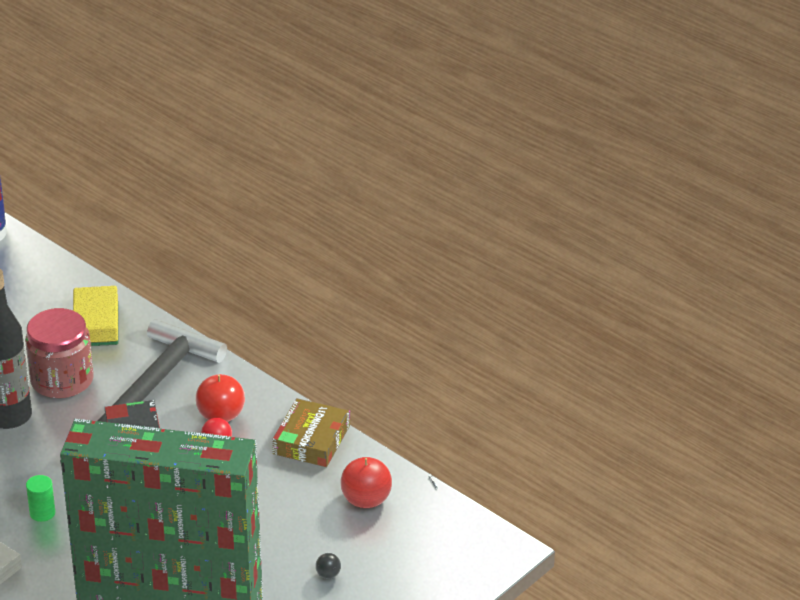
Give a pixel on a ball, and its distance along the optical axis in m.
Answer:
(328, 565), 2.834 m

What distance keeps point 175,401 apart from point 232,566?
0.464 meters

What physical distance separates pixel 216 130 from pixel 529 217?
692 millimetres

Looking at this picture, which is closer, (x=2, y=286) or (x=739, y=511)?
(x=2, y=286)

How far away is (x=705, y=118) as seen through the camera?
4884mm

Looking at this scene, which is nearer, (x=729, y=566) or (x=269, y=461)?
(x=269, y=461)

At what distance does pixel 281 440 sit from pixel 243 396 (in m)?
0.091

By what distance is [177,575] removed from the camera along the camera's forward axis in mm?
2710

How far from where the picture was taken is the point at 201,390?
9.997 ft

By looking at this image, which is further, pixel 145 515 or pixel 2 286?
pixel 2 286

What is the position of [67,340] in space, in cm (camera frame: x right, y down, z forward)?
(-42.9, 5.2, 305.5)

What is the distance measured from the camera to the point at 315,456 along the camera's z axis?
3002 millimetres

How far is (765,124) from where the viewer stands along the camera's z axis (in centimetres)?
486.8

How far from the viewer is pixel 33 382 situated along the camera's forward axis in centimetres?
310.6

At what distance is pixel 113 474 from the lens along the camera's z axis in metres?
2.626

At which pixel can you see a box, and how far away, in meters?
[311, 432], 3.019 meters

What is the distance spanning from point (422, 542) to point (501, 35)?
7.862ft

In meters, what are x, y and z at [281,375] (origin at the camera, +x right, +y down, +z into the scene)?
(-0.212, 0.135, 4.240)

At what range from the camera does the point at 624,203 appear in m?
4.651
